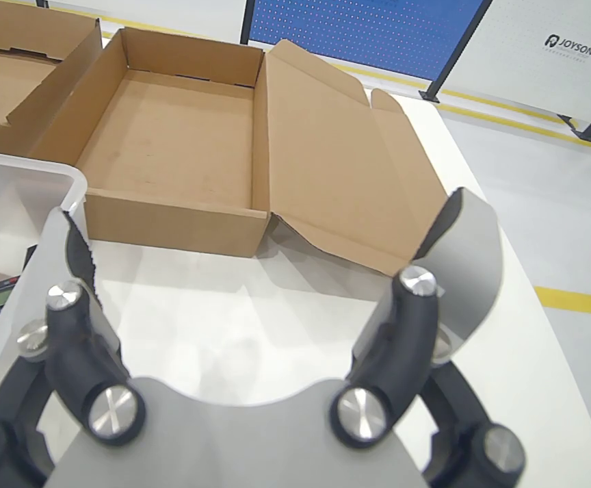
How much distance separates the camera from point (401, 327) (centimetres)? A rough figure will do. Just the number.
8
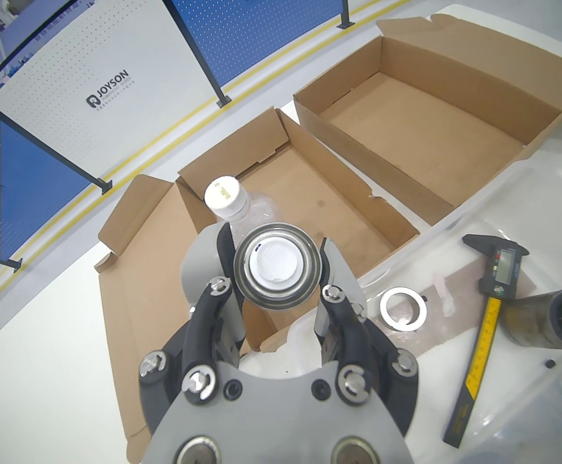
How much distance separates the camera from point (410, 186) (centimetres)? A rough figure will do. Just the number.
25
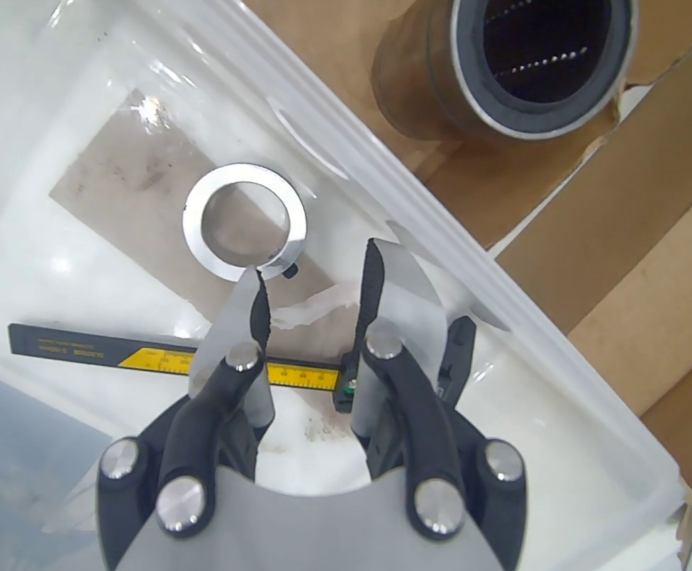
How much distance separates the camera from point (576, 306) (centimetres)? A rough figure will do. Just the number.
13
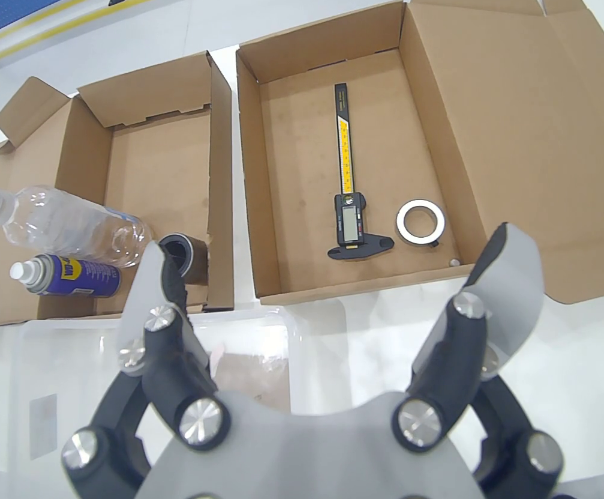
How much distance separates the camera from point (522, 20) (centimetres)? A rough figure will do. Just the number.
31
